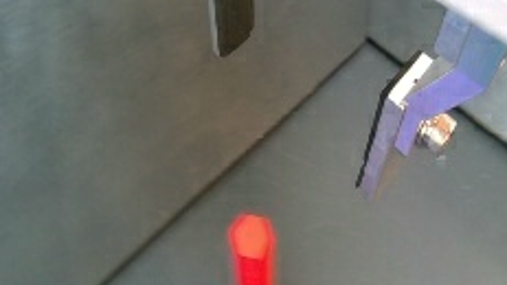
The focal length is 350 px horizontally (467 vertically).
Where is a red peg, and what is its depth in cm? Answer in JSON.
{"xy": [253, 240], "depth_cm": 19.2}
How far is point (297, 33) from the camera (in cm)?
37.2
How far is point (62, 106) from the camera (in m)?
0.26
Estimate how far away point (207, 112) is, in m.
0.32
